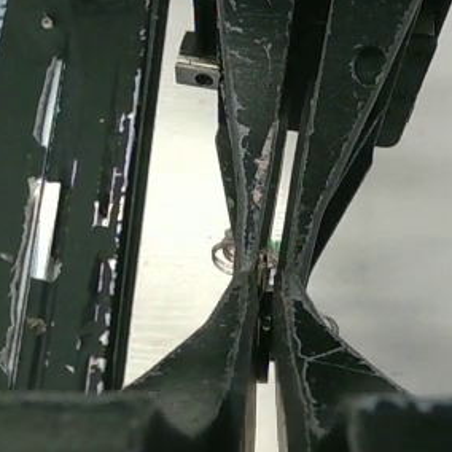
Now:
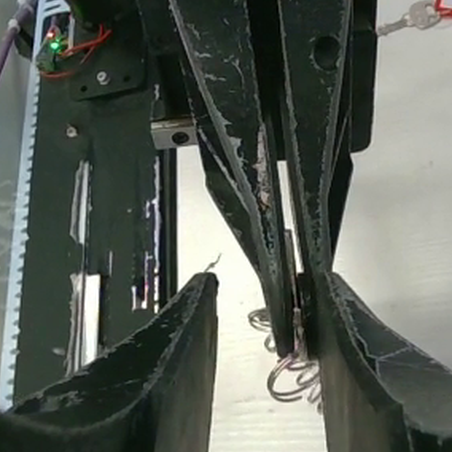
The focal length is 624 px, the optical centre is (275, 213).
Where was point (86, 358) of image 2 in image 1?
[37, 271]
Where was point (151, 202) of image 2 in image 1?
[127, 117]
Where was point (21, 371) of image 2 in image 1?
out of view
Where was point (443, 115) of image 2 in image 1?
[442, 85]
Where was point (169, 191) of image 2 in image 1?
[146, 107]
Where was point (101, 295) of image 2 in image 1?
[59, 205]
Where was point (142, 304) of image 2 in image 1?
[103, 222]
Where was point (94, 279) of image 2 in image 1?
[54, 187]
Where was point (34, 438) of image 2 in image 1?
on the gripper
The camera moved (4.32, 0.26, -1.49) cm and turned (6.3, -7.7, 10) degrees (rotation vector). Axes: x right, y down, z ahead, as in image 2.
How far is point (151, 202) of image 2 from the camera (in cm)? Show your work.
Same point in image 1: (127, 117)
Lens distortion: small
With the camera's turn undone = (127, 117) rotated by (-6.3, 7.7, -10) degrees = (206, 207)
Shift in x = 206 - 151 = 55 px
Pixels from centre = 206 - 275 = -69 px
Depth = (focal length × move right - pixels from centre × move ahead) / shift = (624 × 4.32 - (-69) × (-1.49)) / 55 = (2695.68 - 102.81) / 55 = 2592.87 / 55 = 47.1 cm
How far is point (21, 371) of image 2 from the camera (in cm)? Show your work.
Same point in image 1: out of view, so can't triangulate
Depth by eye ≈ 45.5 cm
